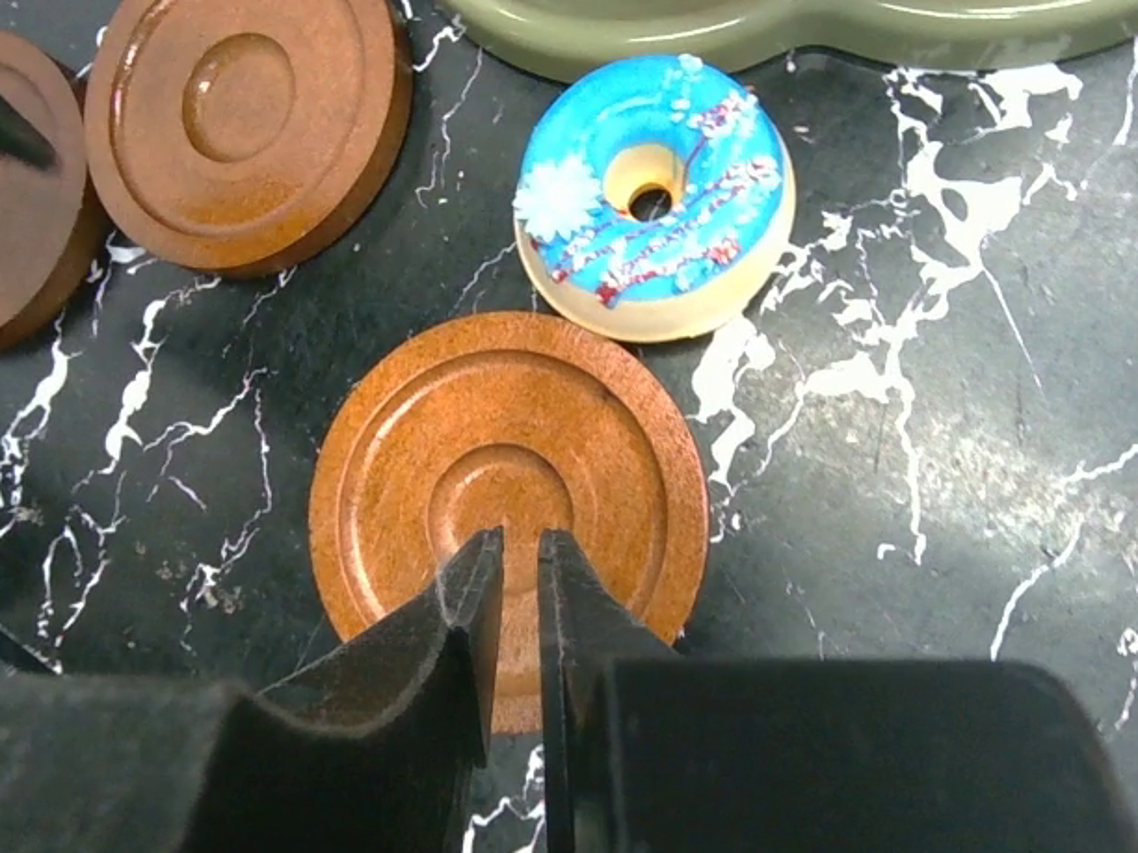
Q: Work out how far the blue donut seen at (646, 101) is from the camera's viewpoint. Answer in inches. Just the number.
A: 7.4
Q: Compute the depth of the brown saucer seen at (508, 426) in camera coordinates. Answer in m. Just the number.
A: 0.215
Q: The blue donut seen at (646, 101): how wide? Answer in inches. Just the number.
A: 2.4
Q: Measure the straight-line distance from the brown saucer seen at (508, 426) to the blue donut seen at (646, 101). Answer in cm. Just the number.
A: 8.7
